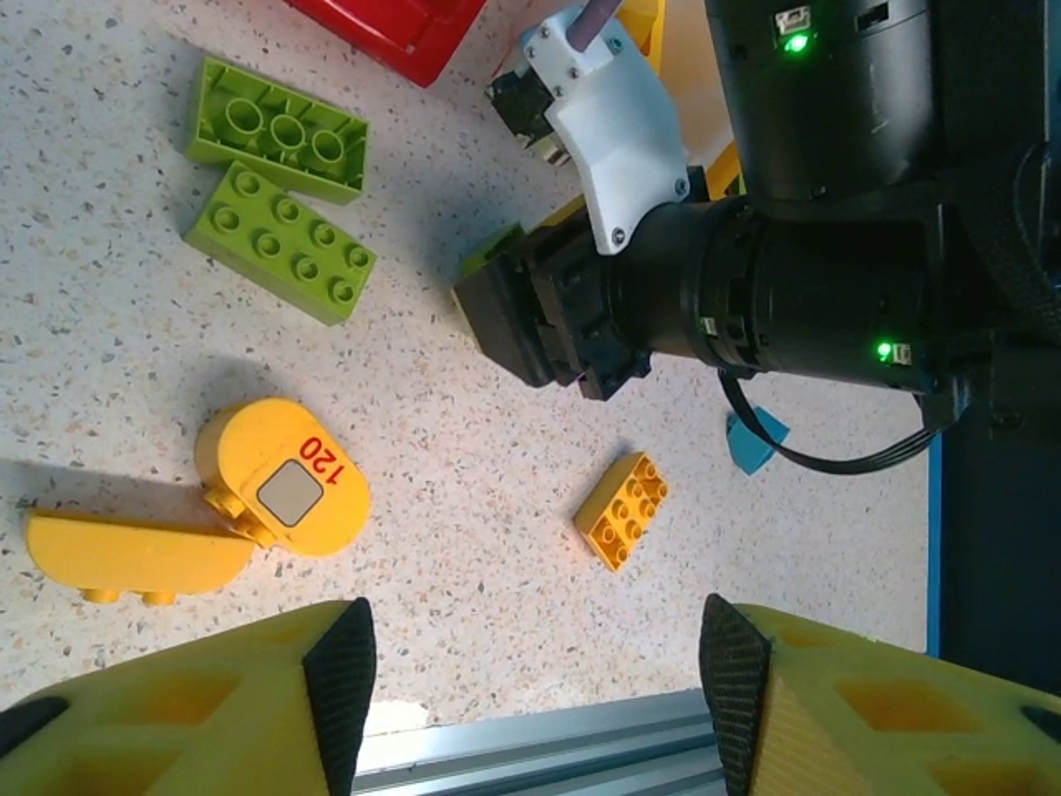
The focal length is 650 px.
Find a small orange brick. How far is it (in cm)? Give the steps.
Location: (622, 509)
Edge pixels: (594, 488), (648, 524)
Apparent span = √((648 - 594)² + (524 - 488)²) = 65 px
Physical span ≈ 3.7 cm
Depth = focal length × physical span / apparent span = 650 × 3.7 / 65 = 37.0 cm
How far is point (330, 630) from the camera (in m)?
0.08
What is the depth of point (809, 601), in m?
0.52
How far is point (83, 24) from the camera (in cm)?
22.1
